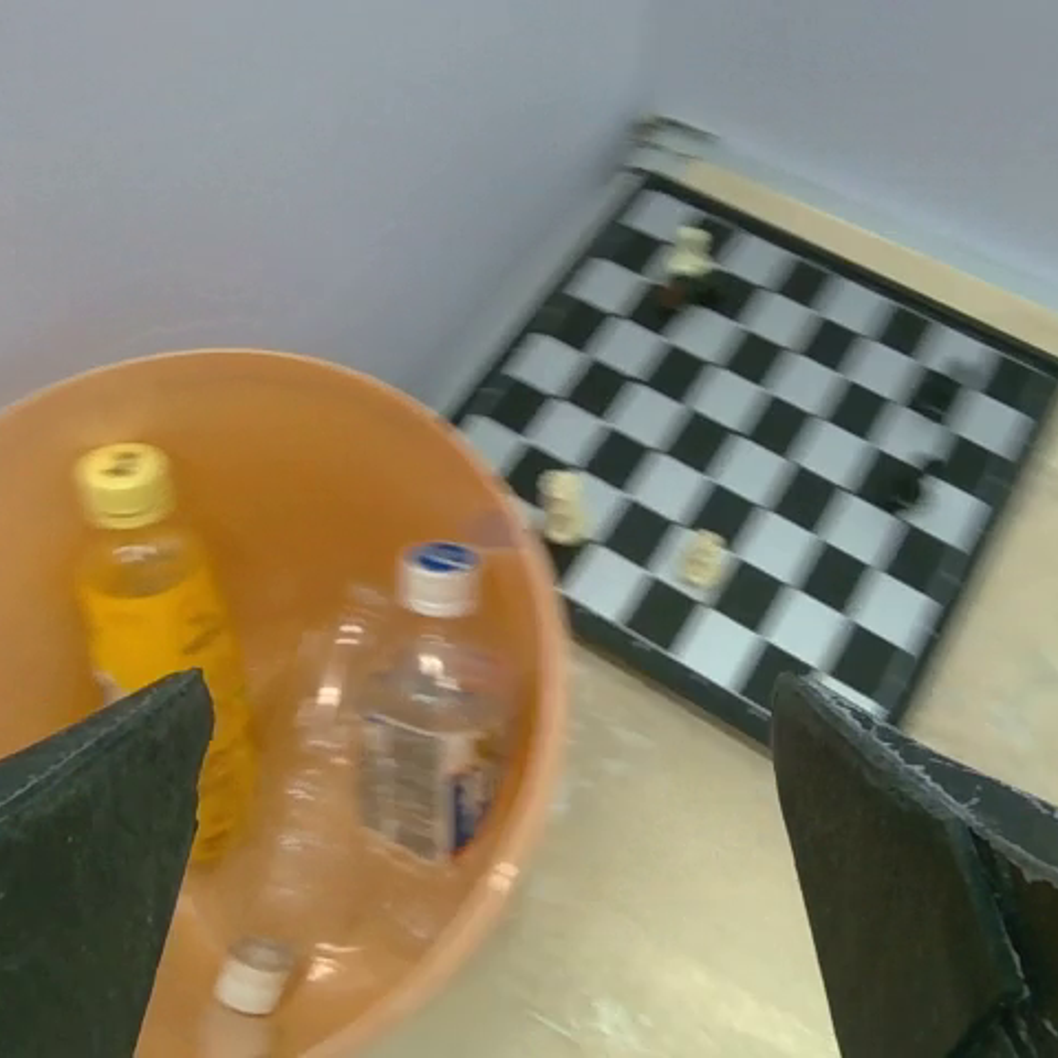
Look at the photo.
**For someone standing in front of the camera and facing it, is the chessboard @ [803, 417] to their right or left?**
Left.

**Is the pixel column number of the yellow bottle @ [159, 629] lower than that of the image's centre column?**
Yes.

